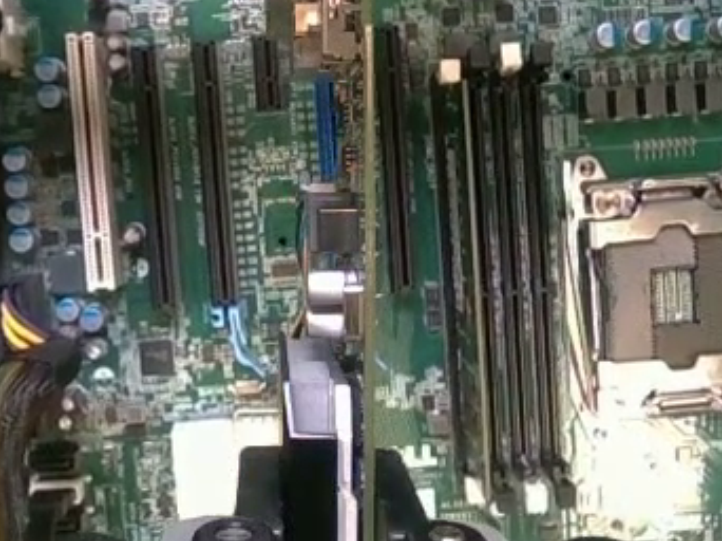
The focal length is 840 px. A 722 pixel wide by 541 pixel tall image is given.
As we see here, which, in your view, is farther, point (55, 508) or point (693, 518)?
point (693, 518)

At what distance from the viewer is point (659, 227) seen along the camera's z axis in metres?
0.299

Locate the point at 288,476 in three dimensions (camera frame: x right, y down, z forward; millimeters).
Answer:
(-13, 36, 147)

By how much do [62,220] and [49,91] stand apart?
0.044 metres

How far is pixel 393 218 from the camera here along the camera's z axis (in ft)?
0.944

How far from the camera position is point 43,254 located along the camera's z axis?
277mm

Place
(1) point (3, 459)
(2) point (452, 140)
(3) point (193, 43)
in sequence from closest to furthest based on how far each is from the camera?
(1) point (3, 459), (3) point (193, 43), (2) point (452, 140)

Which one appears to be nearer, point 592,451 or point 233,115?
point 233,115

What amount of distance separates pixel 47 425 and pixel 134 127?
0.105 m

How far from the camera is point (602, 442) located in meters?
0.310

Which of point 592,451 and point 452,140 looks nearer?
point 452,140

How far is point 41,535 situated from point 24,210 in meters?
0.108

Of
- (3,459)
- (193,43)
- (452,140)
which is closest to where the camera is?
(3,459)

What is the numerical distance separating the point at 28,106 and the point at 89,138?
28mm

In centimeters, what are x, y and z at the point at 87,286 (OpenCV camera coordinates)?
(-9.0, 0.5, 26.8)

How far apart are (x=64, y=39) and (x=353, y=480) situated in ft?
0.636

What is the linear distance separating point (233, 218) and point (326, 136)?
0.043 meters

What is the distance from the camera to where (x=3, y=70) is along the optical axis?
267mm

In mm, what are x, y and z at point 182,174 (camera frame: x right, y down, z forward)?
(-61, -33, 281)

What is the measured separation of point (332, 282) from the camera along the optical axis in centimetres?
17.3

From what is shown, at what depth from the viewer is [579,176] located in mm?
296

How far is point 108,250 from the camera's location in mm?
268

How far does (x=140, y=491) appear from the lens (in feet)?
0.965
